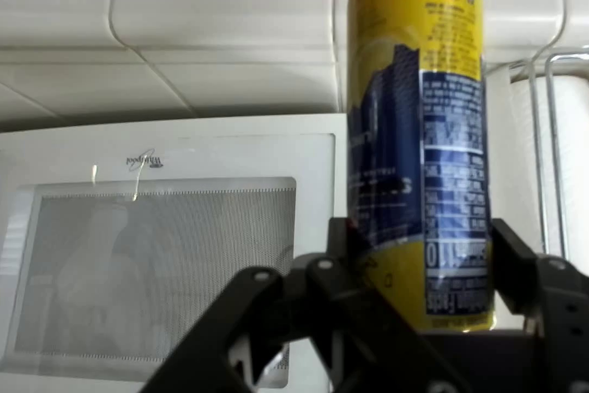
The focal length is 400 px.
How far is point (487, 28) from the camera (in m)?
0.276
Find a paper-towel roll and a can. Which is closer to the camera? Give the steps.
Paper-towel roll: pixel (510, 135), depth ~ 30.4 cm
Can: pixel (415, 89), depth ~ 13.9 cm
Comparison: 13.9 < 30.4
Closer to the camera: can
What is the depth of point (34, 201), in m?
0.413
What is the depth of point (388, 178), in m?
0.138
